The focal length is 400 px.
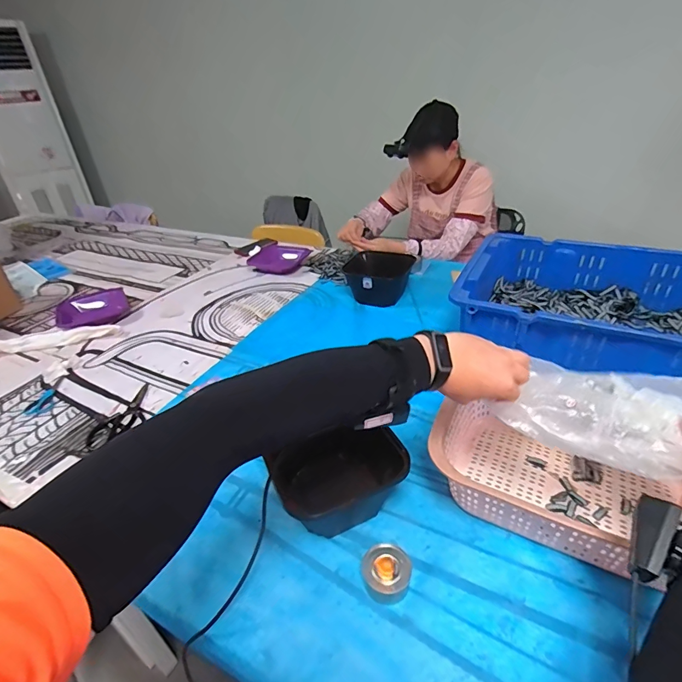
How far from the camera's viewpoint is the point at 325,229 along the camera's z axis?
2.23 m

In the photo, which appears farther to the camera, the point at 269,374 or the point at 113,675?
the point at 113,675

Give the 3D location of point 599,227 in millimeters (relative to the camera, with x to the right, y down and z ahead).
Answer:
(1385, -608, 2184)

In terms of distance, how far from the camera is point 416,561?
0.54 metres

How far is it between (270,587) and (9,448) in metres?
0.64

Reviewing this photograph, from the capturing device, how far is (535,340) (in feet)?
2.49

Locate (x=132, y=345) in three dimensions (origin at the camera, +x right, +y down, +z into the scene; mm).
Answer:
(-579, 12, 1122)

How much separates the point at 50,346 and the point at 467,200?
140.7 centimetres

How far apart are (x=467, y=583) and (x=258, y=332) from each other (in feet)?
2.56

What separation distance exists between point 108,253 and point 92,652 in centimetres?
180.4

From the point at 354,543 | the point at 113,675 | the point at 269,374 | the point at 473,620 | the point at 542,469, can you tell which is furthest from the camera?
the point at 113,675

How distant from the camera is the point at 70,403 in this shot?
0.92 meters

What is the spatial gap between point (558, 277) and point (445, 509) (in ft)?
2.47

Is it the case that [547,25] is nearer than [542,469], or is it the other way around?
[542,469]

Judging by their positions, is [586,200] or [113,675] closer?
[113,675]

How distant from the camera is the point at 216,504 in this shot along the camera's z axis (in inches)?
24.68

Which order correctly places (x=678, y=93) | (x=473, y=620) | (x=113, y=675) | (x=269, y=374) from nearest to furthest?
(x=269, y=374) < (x=473, y=620) < (x=113, y=675) < (x=678, y=93)

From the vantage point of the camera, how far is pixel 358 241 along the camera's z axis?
137.8 cm

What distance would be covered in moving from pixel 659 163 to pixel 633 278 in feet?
4.89

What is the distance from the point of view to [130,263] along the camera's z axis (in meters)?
1.87

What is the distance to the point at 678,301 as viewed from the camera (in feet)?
3.15

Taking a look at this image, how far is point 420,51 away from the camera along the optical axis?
1.97 meters

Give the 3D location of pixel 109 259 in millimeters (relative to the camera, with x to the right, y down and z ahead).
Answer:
(-1192, -421, 2077)
